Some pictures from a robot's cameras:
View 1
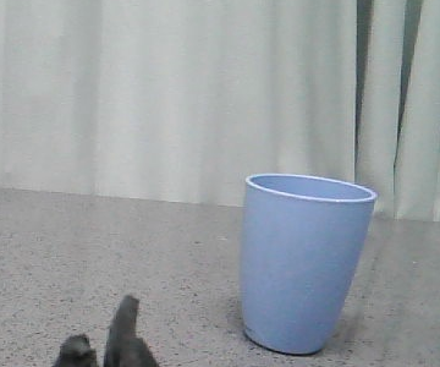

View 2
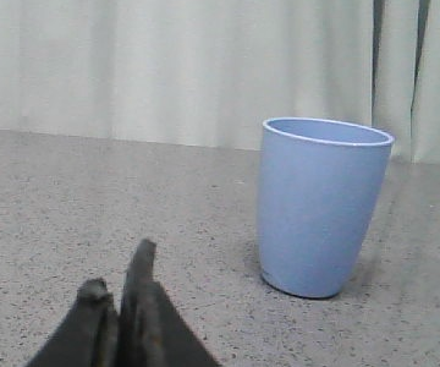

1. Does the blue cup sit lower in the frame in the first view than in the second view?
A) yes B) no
A)
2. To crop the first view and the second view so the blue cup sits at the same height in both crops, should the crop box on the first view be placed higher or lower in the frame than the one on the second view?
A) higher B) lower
B)
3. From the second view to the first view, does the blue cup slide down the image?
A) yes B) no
A)
